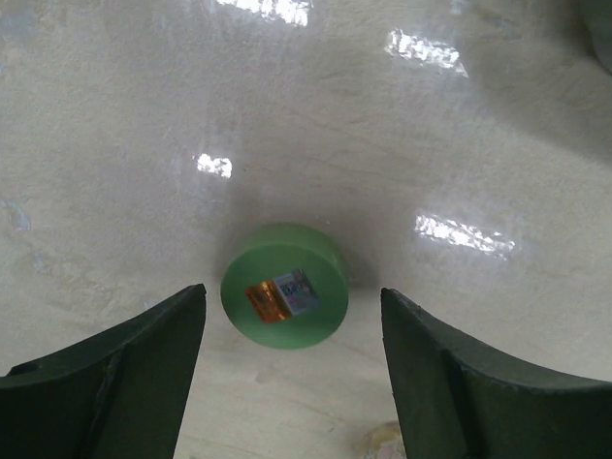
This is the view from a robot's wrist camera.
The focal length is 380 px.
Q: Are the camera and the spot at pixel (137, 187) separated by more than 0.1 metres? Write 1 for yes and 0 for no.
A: 1
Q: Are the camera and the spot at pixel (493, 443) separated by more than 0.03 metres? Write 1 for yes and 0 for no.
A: 1
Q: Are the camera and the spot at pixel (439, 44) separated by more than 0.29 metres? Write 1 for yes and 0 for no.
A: 0
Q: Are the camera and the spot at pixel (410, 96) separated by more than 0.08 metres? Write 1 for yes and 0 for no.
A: 1
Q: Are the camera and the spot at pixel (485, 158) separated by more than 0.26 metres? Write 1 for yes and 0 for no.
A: 0
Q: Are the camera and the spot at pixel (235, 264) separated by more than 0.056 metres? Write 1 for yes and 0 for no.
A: 1
